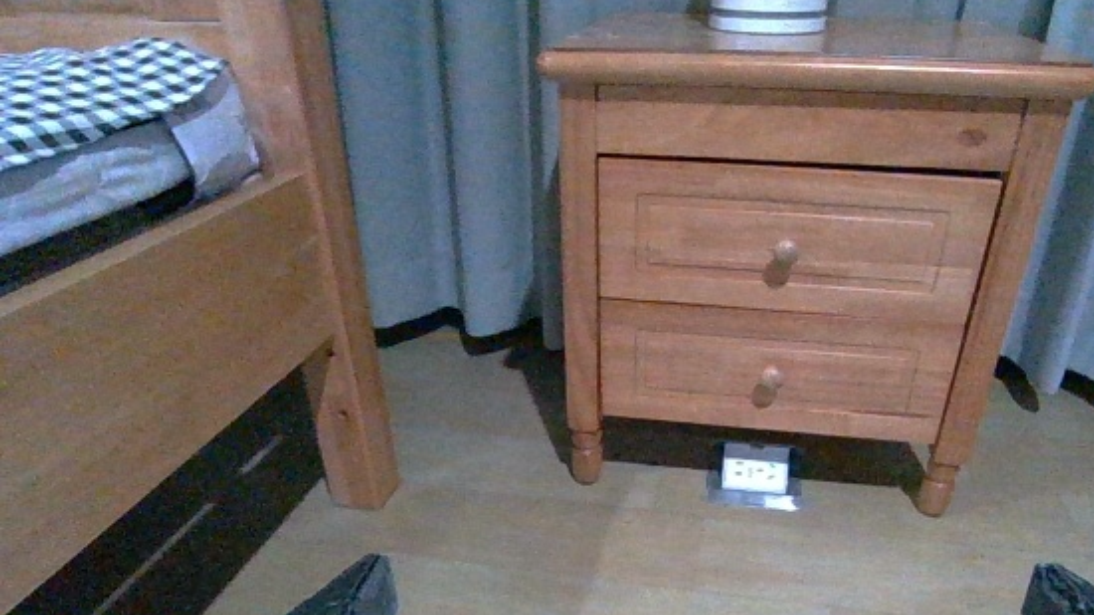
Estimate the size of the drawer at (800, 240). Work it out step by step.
Actual span ~ 37.3 cm
Endpoints: (599, 228), (983, 251)
Span in the image = sqrt((983 - 599)**2 + (251 - 228)**2) = 385 px
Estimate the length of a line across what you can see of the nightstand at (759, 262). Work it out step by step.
Actual span ~ 44.4 cm
Endpoints: (563, 257), (1022, 271)
Span in the image = sqrt((1022 - 563)**2 + (271 - 257)**2) = 459 px
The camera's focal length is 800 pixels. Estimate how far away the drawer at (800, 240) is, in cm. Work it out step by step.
Distance = focal length * actual span / span in the image = 800 * 37.3 / 385 = 77.5 cm
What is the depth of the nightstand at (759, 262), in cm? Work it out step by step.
Distance = focal length * actual span / span in the image = 800 * 44.4 / 459 = 77.4 cm
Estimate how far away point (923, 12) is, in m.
0.904
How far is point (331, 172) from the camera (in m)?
0.722
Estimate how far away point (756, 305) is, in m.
0.825
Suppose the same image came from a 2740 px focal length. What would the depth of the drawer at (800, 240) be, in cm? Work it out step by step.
Distance = focal length * actual span / span in the image = 2740 * 37.3 / 385 = 265.5 cm
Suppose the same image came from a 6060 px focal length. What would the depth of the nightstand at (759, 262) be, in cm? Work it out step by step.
Distance = focal length * actual span / span in the image = 6060 * 44.4 / 459 = 586.2 cm
